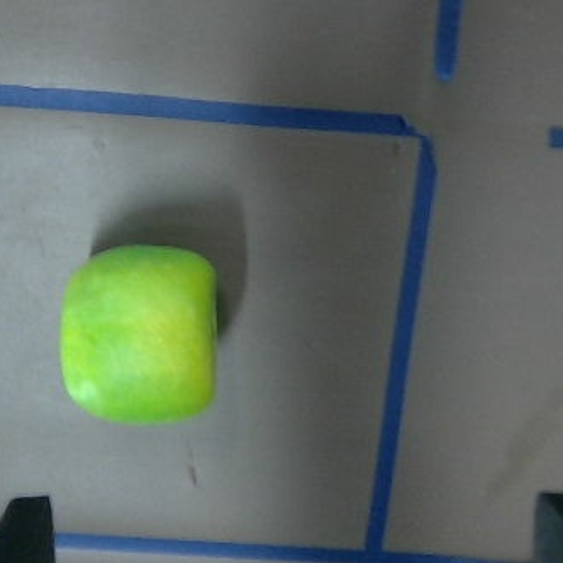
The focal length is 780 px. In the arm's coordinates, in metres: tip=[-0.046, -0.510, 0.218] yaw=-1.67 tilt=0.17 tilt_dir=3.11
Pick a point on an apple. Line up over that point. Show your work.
Apple: at (139, 302)
Going straight down, the gripper lands at: (256, 210)
Error right in the image ≈ -0.051 m
Error up in the image ≈ -0.022 m
Image right, in the arm's axes = (cos(yaw), sin(yaw)) = (cos(-1.67), sin(-1.67)) = (-0.099, -0.995)
Image up, in the arm's axes = (-sin(yaw), cos(yaw)) = (0.995, -0.099)
Move = error right × image right + error up × image up = -0.051 × (-0.099, -0.995) + (-0.022) × (0.995, -0.099) = (-0.017, 0.053) m
Target = tip + move = (-0.046, -0.510) + (-0.017, 0.053) = (-0.063, -0.457) m
Distance to move = √((-0.017)² + 0.053²) = 0.056 m
Lined up to begin with (within 0.02 m)? 0.056 ≥ 0.02, so no
